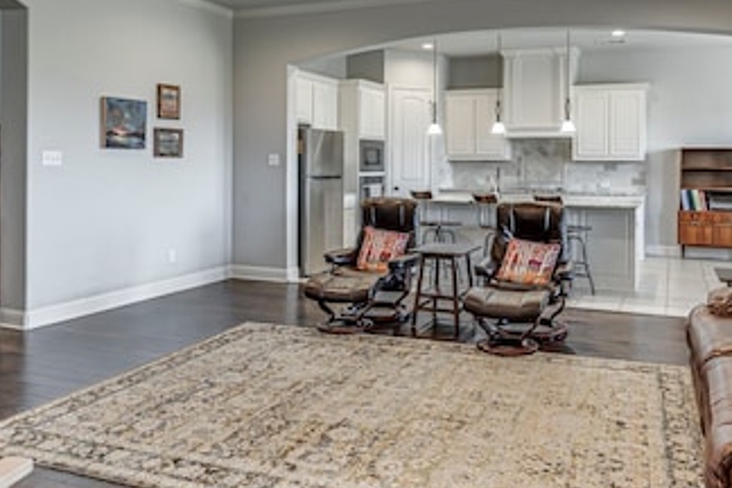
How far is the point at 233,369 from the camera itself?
13.5ft

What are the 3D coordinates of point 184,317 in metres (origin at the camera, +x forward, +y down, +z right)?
(5.50, 0.57, -1.46)

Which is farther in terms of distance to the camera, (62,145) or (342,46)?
(342,46)

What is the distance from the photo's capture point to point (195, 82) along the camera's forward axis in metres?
6.54

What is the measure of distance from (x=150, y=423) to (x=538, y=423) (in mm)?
1895

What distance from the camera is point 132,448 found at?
305cm

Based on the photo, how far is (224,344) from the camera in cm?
465

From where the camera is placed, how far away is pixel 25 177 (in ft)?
16.7

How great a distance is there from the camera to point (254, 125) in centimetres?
697

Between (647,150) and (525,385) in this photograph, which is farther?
(647,150)

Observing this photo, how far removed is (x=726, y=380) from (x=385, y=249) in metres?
3.26

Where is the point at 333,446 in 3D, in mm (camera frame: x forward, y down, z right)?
(2990, 885, -126)

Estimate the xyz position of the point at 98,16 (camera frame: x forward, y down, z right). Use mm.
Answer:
(5516, -1991, -2291)

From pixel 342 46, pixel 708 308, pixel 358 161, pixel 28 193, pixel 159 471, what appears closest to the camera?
pixel 159 471

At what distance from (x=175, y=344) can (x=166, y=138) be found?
238 cm

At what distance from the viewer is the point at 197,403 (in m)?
3.57

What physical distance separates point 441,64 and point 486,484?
7529mm

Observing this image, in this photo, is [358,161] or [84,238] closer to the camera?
[84,238]

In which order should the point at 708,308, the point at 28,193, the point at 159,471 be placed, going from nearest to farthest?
the point at 159,471, the point at 708,308, the point at 28,193

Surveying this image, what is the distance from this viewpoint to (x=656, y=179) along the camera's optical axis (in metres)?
8.64

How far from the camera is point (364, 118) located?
27.4ft

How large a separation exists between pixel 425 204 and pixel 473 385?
324cm

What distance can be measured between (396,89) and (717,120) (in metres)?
4.53
